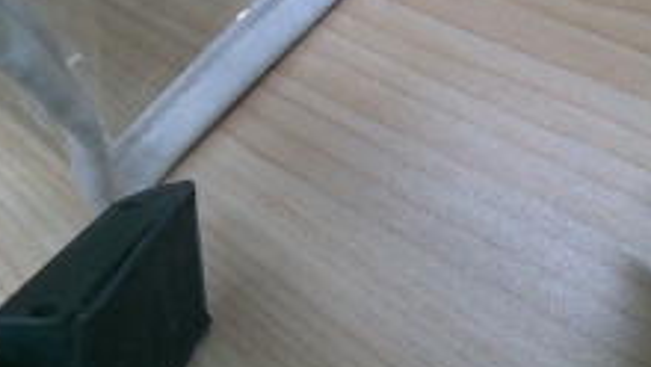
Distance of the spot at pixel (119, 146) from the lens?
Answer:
Approximately 12.0 centimetres.
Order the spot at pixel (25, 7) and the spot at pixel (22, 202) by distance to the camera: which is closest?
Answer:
The spot at pixel (22, 202).
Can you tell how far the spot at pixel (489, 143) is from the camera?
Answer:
Approximately 11.8 centimetres.
